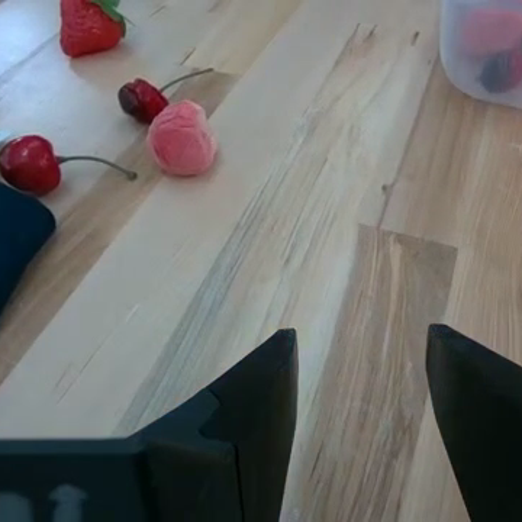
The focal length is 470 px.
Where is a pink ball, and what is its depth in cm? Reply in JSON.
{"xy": [181, 138], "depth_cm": 19.6}
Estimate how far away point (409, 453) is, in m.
0.137
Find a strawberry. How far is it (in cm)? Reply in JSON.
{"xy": [92, 23], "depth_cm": 25.8}
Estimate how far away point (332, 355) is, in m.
0.157
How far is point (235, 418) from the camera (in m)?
0.064
